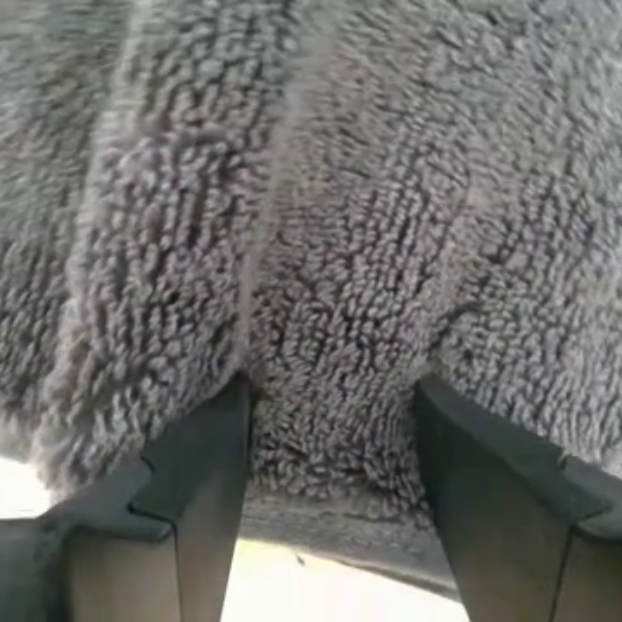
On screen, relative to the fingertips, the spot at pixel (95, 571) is lower.
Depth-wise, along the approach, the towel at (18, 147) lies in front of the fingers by 12 millimeters.
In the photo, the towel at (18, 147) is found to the left of the gripper.
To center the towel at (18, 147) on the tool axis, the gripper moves 60 millimeters left and 50 millimeters up.
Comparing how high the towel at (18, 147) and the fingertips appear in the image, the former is higher.
